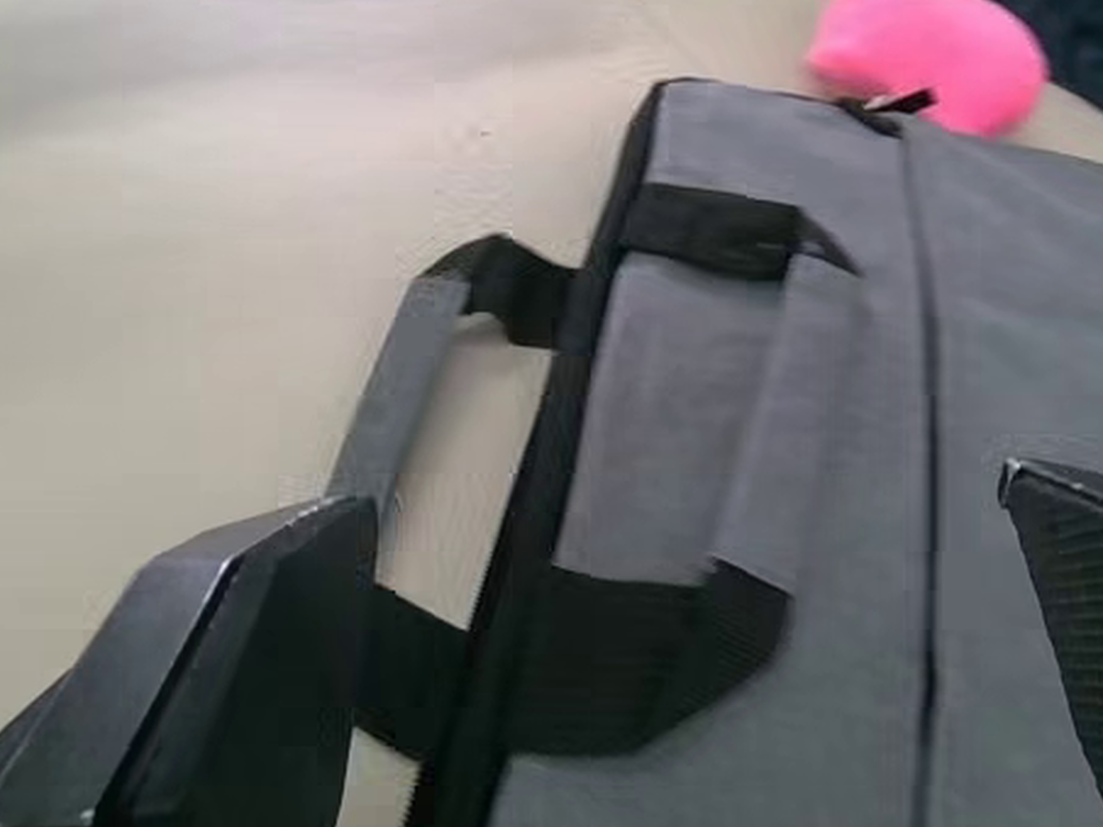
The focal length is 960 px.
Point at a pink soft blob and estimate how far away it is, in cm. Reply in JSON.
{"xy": [989, 81], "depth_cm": 40.1}
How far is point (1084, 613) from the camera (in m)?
0.087
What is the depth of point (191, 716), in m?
0.060
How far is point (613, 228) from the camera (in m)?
0.292
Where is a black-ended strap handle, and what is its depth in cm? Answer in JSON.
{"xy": [496, 276], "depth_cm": 30.5}
